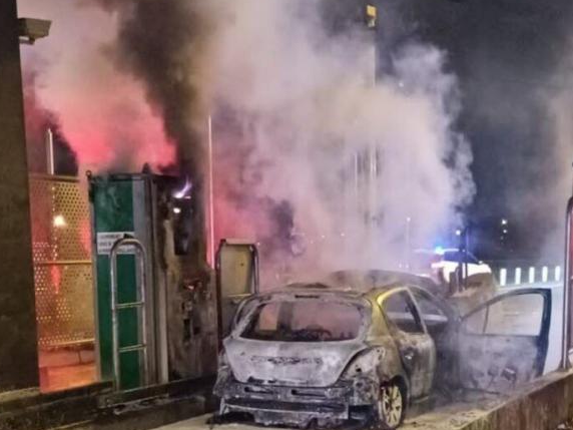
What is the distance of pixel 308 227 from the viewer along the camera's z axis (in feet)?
53.3

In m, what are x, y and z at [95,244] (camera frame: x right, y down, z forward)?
(-1.94, 0.29, 7.62)

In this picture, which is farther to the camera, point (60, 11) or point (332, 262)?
point (332, 262)

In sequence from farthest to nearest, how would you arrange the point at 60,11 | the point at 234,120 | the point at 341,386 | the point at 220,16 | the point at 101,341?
1. the point at 234,120
2. the point at 220,16
3. the point at 60,11
4. the point at 101,341
5. the point at 341,386

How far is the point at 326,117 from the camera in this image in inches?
596

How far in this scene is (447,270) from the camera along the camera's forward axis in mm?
16520

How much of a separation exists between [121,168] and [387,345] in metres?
7.41

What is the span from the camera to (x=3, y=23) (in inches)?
268

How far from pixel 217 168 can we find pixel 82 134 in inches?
170

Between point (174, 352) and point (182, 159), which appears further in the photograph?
point (182, 159)

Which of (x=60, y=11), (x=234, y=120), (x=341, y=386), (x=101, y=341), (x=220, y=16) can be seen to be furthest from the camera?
(x=234, y=120)

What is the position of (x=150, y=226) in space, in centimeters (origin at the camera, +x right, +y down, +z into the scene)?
(-139, 11, 769)

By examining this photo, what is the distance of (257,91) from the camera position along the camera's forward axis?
14.4m

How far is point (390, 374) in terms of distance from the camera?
21.5ft

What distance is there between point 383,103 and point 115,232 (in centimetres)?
839

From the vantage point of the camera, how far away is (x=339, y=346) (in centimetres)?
644

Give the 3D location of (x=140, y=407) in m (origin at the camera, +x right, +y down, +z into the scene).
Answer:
(-1.38, 1.82, 7.15)

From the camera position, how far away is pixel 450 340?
26.3 feet

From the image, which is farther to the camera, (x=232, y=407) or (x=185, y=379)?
(x=185, y=379)

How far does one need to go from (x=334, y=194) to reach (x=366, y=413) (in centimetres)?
1020

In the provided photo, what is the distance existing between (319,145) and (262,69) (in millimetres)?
2521

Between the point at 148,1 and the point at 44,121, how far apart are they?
275 cm

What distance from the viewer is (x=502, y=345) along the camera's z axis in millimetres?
8305
